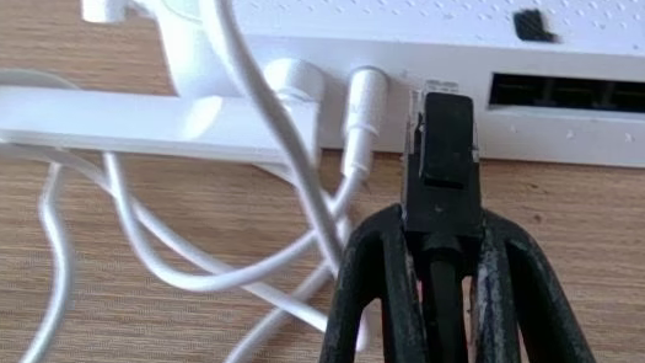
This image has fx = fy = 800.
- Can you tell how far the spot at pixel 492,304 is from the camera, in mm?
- I'd estimate 100 mm.
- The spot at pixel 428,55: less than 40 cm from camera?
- Yes.
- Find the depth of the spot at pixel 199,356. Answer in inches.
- The depth is 6.8 in.
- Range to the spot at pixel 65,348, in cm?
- I'd estimate 17.5 cm.
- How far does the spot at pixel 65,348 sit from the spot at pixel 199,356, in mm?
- ~29 mm
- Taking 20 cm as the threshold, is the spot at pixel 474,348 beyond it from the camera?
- No.
